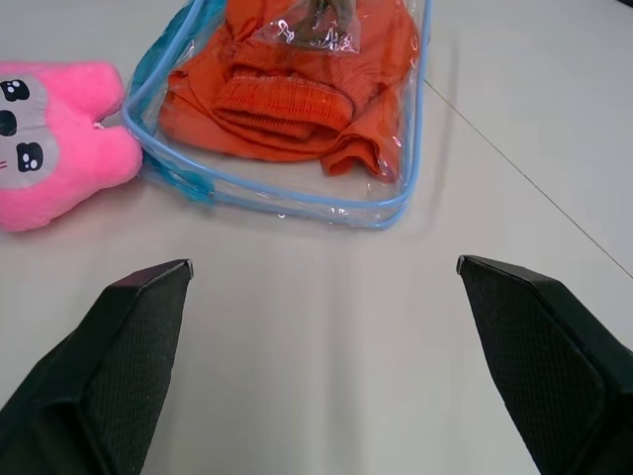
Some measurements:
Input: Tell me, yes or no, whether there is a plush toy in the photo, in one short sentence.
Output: Yes, there is a plush toy at the left edge.
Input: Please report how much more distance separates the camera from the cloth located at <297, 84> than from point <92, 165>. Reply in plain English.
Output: Roughly 5.8 cm farther from the camera.
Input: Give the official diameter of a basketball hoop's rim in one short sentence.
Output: A standard basketball rim is 18 inches (about 46 cm) in diameter.
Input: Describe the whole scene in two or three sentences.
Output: A clear plastic pouch with light blue edging lies on a pale, smooth surface, with folded orange fabric visible in it. To its left is a bright pink plush toy with a grey face, partly cut off by the edge of the photo. Two dark gripper fingers reach in from the lower corners, with empty surface between them.
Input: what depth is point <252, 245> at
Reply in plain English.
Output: About 24.5 cm.
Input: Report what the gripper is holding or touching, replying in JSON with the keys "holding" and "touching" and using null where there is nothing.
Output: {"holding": null, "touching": null}
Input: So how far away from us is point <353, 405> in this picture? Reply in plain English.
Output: Looks like 19.9 cm.
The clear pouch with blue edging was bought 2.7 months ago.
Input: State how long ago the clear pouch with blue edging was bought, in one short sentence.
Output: The pouch was bought 2.7 months ago.
